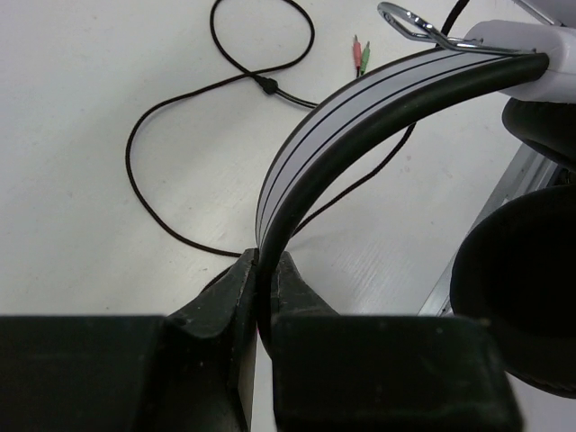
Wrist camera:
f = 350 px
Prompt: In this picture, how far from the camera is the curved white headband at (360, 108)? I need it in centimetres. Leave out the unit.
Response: 11.4

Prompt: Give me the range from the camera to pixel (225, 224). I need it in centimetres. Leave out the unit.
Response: 36.3

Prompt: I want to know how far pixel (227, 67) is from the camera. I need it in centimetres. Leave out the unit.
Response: 40.9

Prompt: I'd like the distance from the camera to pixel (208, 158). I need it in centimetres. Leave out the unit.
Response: 37.8

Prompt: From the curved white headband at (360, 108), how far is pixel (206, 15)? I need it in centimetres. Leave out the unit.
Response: 39.1

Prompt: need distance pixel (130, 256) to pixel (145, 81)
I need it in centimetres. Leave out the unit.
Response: 19.4

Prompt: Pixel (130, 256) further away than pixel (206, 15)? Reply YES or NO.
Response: NO.

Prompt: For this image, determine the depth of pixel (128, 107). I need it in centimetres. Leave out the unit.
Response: 37.7

